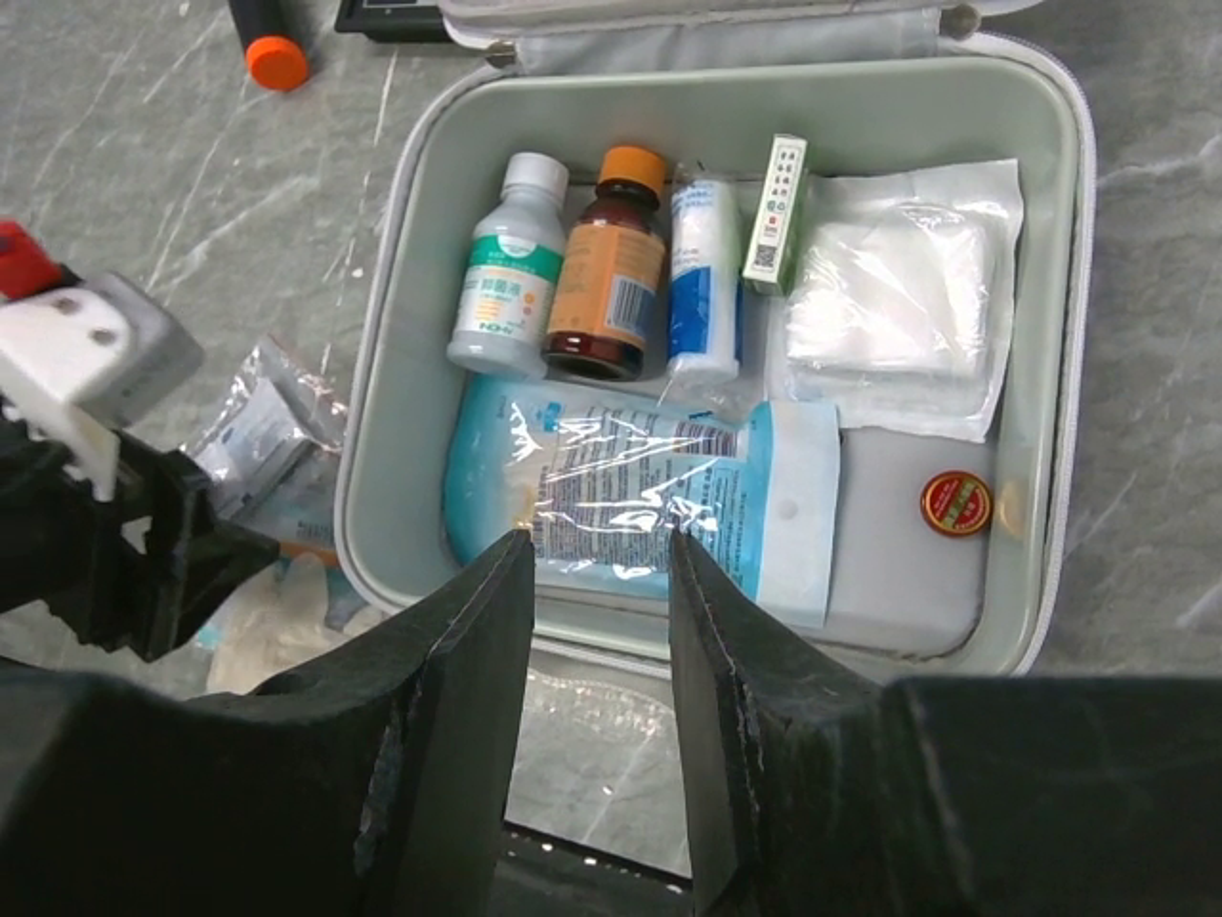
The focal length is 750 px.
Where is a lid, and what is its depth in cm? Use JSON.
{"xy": [531, 170], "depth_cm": 33.9}
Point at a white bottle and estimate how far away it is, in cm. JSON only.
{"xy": [520, 237], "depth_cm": 32.8}
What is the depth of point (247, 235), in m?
0.45
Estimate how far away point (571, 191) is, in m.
0.36
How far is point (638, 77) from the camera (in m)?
0.29
